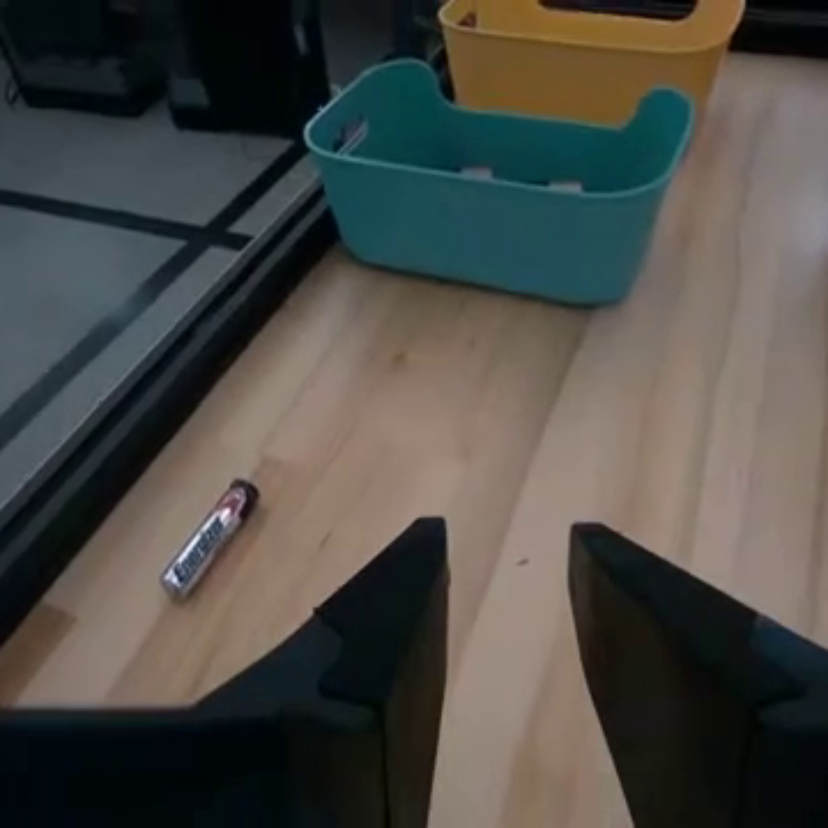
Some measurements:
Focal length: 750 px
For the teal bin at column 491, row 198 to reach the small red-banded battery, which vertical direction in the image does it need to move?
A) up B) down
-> B) down
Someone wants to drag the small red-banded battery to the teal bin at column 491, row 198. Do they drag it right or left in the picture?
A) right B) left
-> A) right
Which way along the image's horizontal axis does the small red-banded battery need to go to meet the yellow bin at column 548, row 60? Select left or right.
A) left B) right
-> B) right
